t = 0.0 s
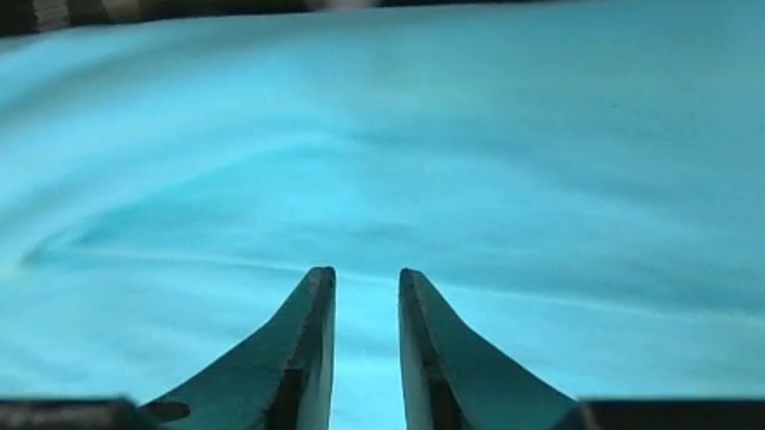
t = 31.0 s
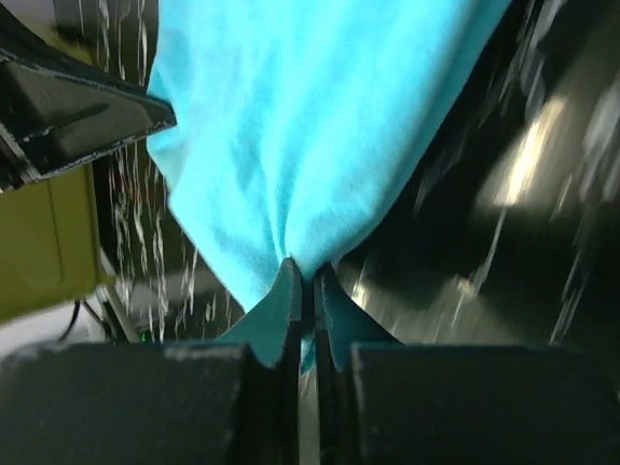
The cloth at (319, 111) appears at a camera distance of 14 centimetres.
